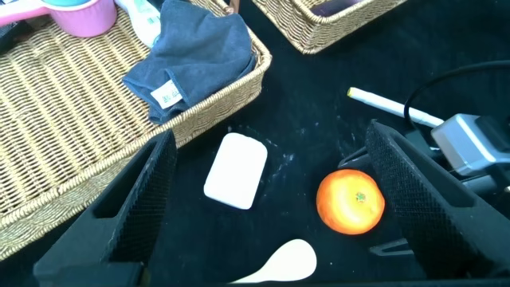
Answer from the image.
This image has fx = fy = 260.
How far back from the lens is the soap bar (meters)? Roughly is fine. 0.31m
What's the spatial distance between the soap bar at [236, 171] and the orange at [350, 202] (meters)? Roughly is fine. 0.13m
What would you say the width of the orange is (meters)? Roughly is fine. 0.08m
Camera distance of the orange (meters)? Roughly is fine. 0.28m
